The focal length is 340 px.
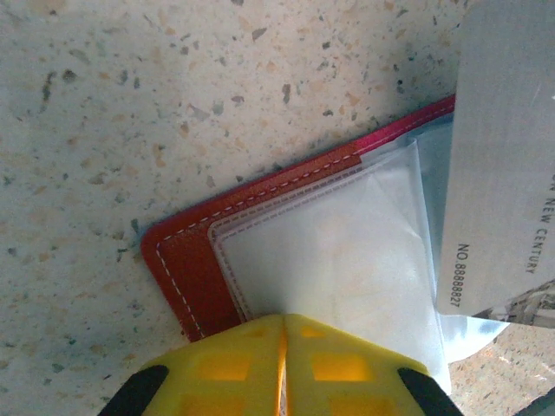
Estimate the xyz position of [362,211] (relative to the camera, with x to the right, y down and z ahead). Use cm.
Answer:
(2.3, 0.1, 9.2)

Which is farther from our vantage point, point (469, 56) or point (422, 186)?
point (422, 186)

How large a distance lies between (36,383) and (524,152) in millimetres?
121

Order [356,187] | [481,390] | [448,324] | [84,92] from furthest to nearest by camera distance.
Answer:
[481,390], [448,324], [356,187], [84,92]

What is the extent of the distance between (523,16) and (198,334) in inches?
3.87

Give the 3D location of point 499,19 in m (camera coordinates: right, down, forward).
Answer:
(0.042, -0.036, 0.064)

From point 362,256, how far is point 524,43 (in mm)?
61

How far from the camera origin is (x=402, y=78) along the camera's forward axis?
9.3 centimetres

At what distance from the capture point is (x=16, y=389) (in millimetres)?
74

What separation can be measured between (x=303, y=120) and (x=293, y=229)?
0.027m

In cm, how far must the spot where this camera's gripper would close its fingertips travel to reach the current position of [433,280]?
5.3

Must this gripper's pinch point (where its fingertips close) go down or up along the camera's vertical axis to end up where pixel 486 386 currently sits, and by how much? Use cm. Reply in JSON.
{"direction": "down", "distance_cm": 5.9}

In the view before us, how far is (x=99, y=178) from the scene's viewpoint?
0.224 feet

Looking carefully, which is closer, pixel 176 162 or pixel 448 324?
pixel 176 162

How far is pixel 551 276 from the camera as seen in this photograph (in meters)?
0.087

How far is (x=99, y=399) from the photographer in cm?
8.3

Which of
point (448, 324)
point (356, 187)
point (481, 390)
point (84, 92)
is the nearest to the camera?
point (84, 92)

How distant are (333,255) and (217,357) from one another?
0.040 metres

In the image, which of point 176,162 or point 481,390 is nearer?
point 176,162

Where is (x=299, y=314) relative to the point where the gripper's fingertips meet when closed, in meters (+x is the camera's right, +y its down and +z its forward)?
(0.005, -0.004, 0.002)

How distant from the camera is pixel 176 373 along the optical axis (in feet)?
0.202

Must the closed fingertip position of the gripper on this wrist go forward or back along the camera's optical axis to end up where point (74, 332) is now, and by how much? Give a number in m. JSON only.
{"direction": "back", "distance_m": 0.018}

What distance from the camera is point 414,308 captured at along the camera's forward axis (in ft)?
0.361

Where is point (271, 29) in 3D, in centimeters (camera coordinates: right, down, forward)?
(-0.1, -3.9, 7.4)

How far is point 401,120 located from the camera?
95mm

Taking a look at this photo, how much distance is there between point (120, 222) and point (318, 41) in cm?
6.1

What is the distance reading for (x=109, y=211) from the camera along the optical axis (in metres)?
0.071
